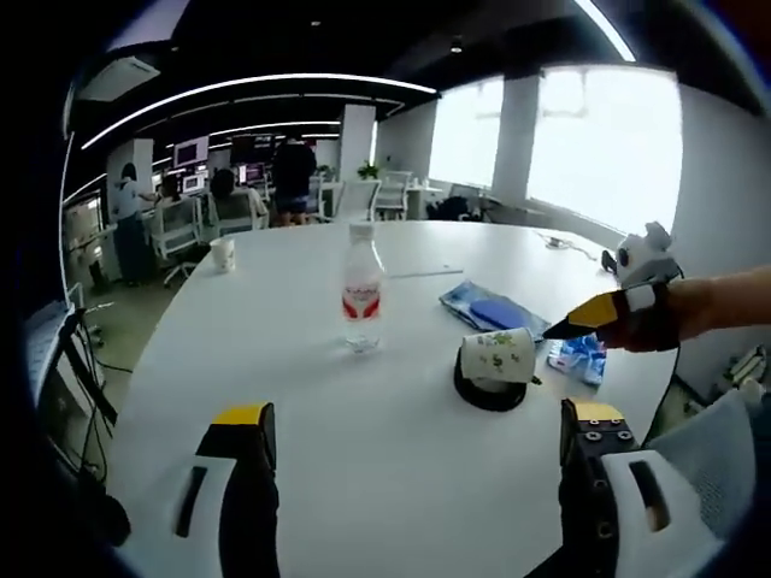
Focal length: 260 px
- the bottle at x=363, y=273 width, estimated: 0.045 m
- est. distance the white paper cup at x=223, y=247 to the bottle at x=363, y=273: 0.473 m
